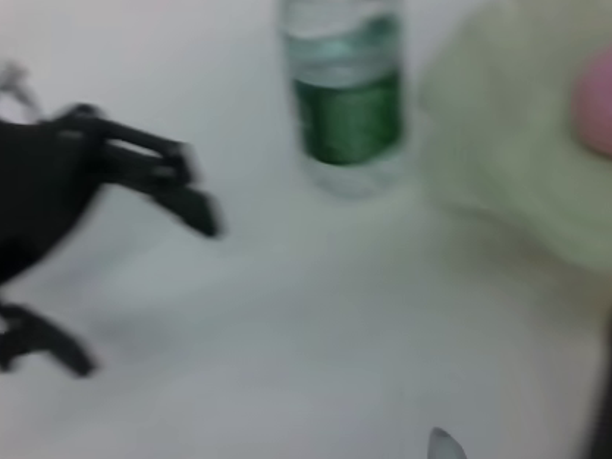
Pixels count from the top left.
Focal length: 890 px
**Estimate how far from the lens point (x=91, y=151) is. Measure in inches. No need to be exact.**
14

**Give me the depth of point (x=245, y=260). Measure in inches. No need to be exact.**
18

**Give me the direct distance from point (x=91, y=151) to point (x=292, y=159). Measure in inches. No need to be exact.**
6

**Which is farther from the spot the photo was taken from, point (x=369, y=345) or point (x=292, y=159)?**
point (x=292, y=159)

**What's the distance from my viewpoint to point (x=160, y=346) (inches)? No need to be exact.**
17

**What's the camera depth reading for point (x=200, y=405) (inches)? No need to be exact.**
16

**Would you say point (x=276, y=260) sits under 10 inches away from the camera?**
no

